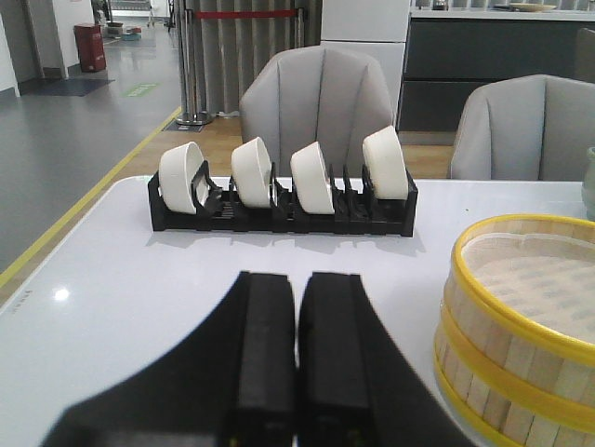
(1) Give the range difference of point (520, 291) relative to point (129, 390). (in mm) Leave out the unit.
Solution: 361
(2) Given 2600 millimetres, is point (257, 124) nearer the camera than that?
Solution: Yep.
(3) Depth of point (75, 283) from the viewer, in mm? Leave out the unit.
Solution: 588
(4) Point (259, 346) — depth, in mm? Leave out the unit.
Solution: 94
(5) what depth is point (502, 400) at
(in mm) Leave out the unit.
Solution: 373
